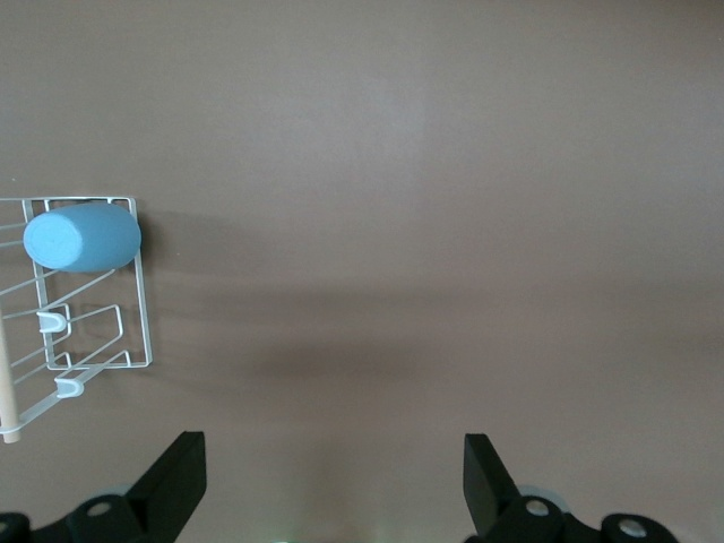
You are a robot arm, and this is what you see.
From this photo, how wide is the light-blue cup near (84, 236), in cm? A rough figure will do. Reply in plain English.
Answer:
The span of the light-blue cup near (84, 236) from edge to edge is 7 centimetres.
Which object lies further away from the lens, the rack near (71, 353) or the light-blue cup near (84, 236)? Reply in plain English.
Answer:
For the rack near (71, 353) versus the light-blue cup near (84, 236), the deeper object is the rack.
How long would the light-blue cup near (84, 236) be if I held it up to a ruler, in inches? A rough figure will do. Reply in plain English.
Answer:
Along its longest axis, the light-blue cup near (84, 236) measures 5 inches.
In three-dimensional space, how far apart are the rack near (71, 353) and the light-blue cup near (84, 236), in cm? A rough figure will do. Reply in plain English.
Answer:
Measured point to point, the rack near (71, 353) and the light-blue cup near (84, 236) are 26 centimetres apart.
